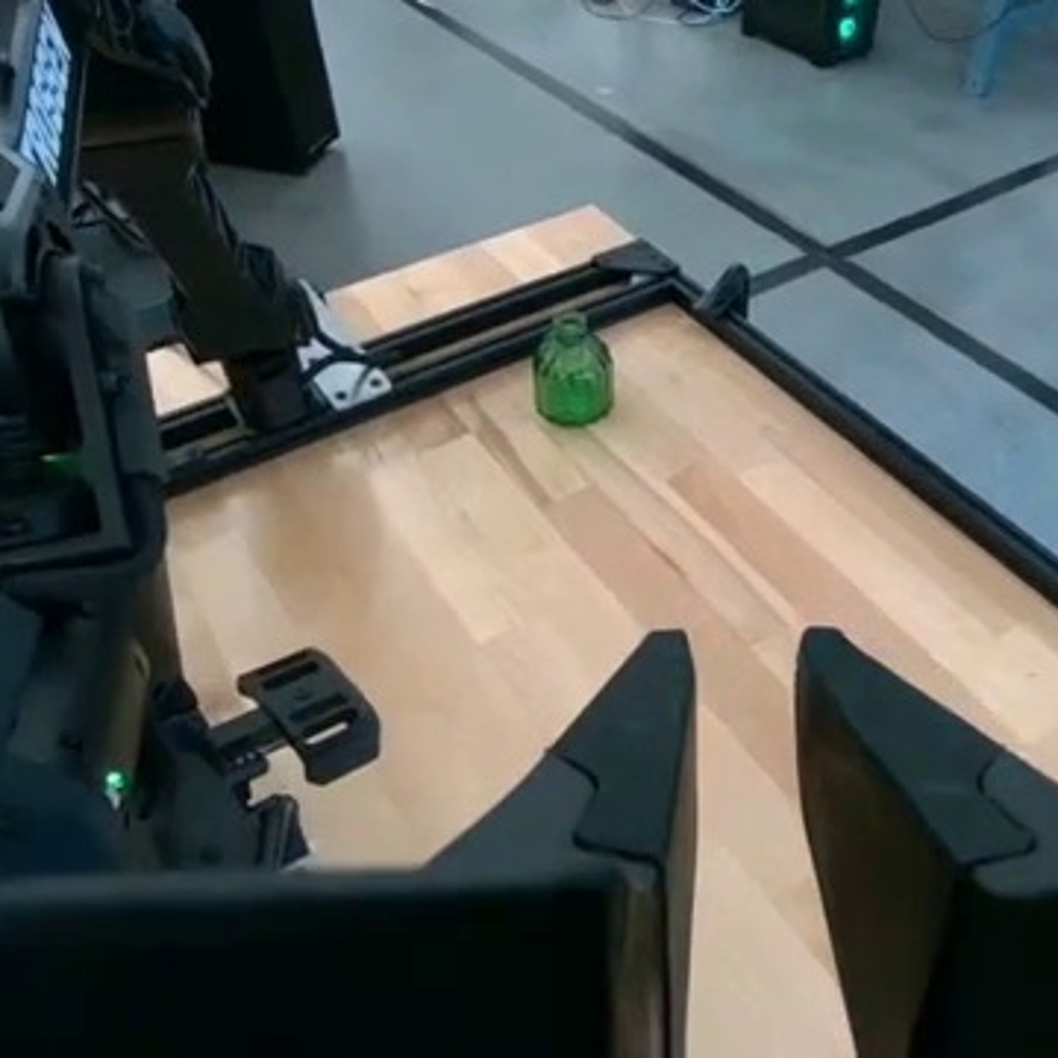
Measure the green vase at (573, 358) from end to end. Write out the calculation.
Physical size ~ 8.5 cm
Endpoints: (573, 315), (573, 424)
Size in the image = 424 - 315 = 109 px
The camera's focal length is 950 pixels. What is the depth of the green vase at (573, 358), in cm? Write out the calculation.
Depth = focal length * physical size / size in the image = 950 * 8.5 / 109 = 74.1 cm
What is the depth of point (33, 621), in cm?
20.9
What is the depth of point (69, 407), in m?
0.223
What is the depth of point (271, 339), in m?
0.667
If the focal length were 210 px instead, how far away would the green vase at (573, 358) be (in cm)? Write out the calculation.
Depth = focal length * physical size / size in the image = 210 * 8.5 / 109 = 16.4 cm
